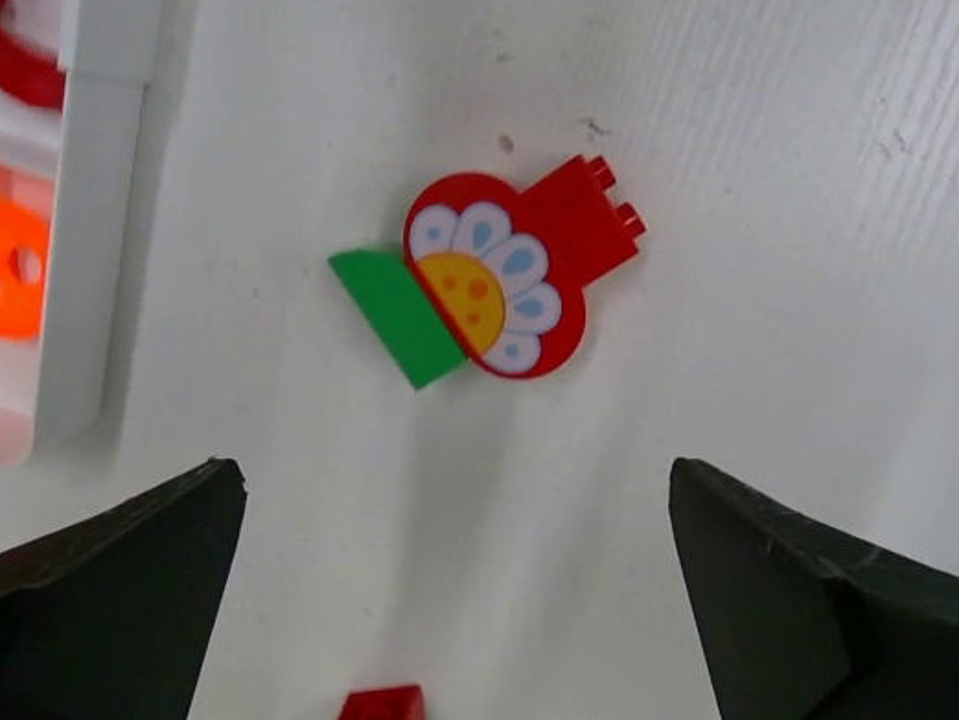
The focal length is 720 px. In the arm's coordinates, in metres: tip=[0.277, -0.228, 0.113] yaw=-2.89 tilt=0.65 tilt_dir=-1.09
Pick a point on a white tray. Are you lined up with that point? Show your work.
White tray: pixel (91, 8)
Going straight down, the gripper lands at: (498, 389)
Gap right in the picture ≈ -0.108 m
Gap up in the picture ≈ 0.106 m
Picture right, in the arm's axes = (cos(yaw), sin(yaw)) = (cos(-2.89), sin(-2.89)) = (-0.969, -0.249)
Picture up, in the arm's axes = (-sin(yaw), cos(yaw)) = (0.249, -0.969)
Move = gap right × picture right + gap up × picture up = -0.108 × (-0.969, -0.249) + 0.106 × (0.249, -0.969) = (0.131, -0.076) m
New position = tip + move = (0.277, -0.228) + (0.131, -0.076) = (0.408, -0.304) m
Length of the move = √(0.131² + (-0.076)²) = 0.151 m
Lined up (within 0.02 m)? 0.151 ≥ 0.02, so no
